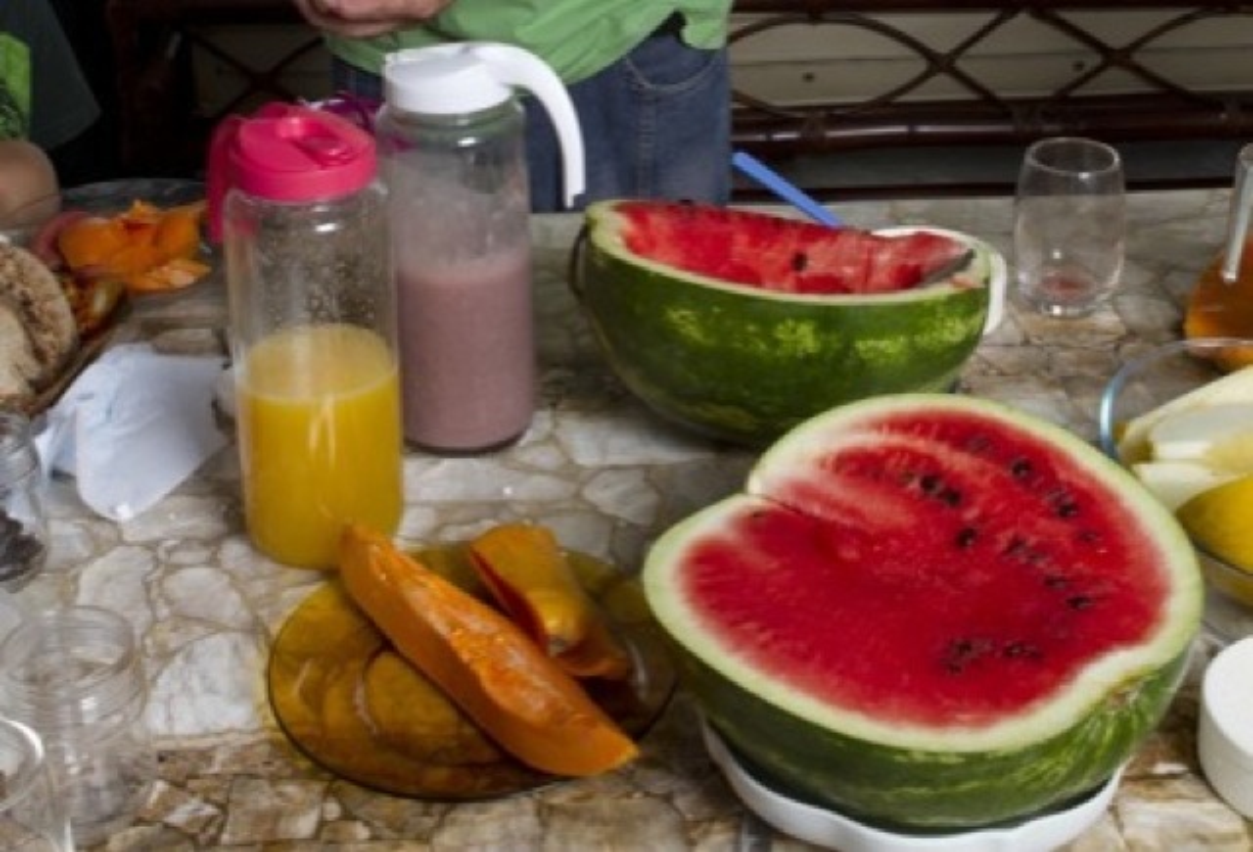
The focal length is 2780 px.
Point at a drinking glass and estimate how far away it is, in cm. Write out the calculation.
Position in the image: (1069, 226)
Edges: (1064, 316), (1073, 138)
Span in the image = √((1073 - 1064)² + (316 - 138)²) = 178 px
Physical span ≈ 11.7 cm
Distance from the camera = focal length · physical span / span in the image = 2780 · 11.7 / 178 = 182.7 cm
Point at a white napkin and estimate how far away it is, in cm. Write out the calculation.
Position in the image: (134, 427)
Edges: (71, 474), (222, 359)
Span in the image = √((222 - 71)² + (474 - 359)²) = 190 px
Physical span ≈ 11.4 cm
Distance from the camera = focal length · physical span / span in the image = 2780 · 11.4 / 190 = 166.8 cm
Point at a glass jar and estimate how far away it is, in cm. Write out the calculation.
Position in the image: (310, 333)
Edges: (294, 106), (325, 565)
Span in the image = √((325 - 294)² + (565 - 106)²) = 460 px
Physical span ≈ 25.4 cm
Distance from the camera = focal length · physical span / span in the image = 2780 · 25.4 / 460 = 153.5 cm
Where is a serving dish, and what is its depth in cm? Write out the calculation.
Position in the image: (419, 758)
Edges: (271, 704), (670, 664)
Span in the image = √((670 - 271)² + (704 - 664)²) = 401 px
Physical span ≈ 20.8 cm
Distance from the camera = focal length · physical span / span in the image = 2780 · 20.8 / 401 = 144.2 cm
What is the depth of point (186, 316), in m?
1.816
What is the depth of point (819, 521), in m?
1.441
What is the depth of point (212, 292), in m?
1.845
